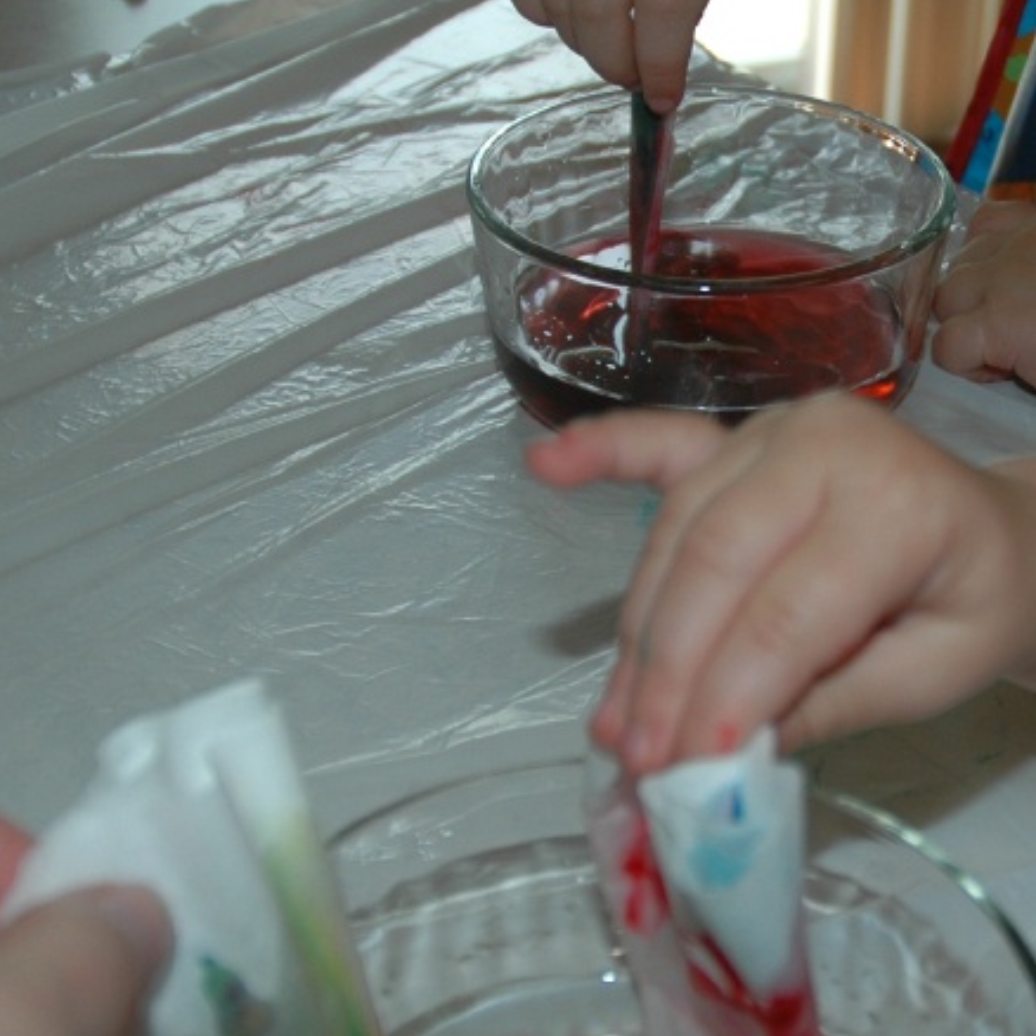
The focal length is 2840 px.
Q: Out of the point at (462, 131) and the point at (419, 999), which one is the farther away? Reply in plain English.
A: The point at (462, 131) is further away.
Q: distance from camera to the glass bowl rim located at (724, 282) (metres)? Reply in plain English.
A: Estimated at 0.816m.
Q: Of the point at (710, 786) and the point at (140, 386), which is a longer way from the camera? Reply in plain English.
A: That's the point at (140, 386).
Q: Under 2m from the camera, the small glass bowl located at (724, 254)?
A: Yep.
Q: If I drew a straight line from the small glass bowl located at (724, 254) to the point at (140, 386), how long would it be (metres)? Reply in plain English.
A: About 0.189m, straight-line.
